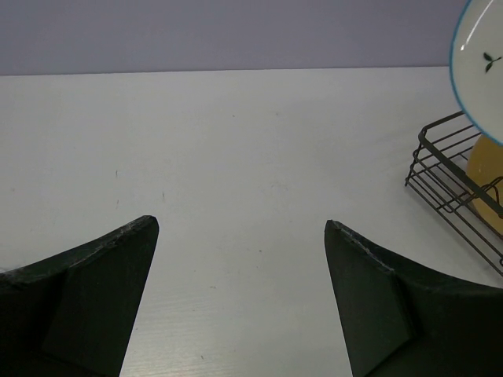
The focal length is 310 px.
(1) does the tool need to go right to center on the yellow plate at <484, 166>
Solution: Yes.
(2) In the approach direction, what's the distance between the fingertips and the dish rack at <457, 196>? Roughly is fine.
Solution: 19 centimetres.
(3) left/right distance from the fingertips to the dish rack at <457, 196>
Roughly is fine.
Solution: 30 centimetres to the right.
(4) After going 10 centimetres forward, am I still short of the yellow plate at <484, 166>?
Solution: Yes.
